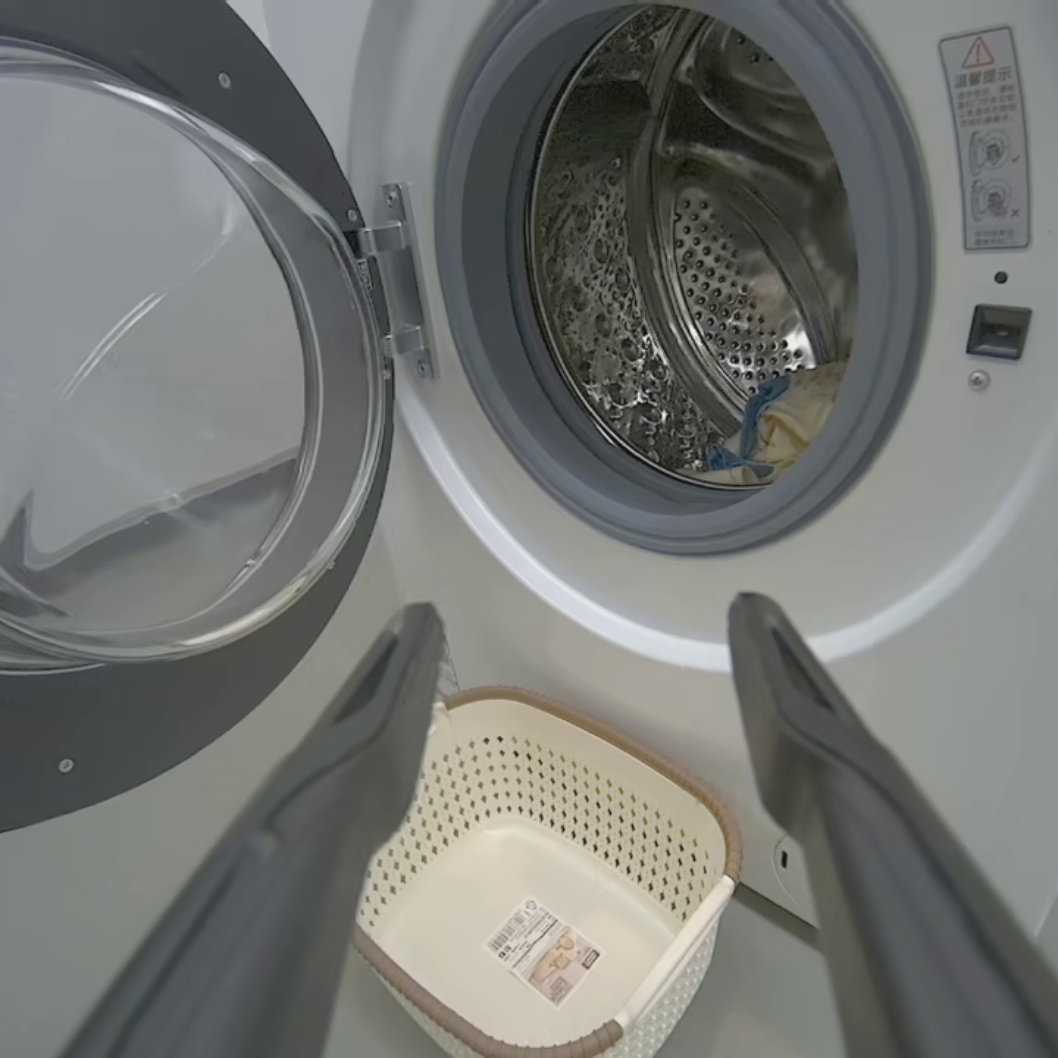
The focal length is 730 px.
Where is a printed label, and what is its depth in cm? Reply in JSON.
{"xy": [541, 949], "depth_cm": 55.8}
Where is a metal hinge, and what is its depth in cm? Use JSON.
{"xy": [385, 244], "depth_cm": 51.0}
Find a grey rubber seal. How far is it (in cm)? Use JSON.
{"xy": [672, 516], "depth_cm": 48.3}
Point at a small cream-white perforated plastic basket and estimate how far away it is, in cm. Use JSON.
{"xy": [562, 850], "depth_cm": 63.1}
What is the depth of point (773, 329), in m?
0.706
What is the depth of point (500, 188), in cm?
48.5
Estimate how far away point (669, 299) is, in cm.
72.7
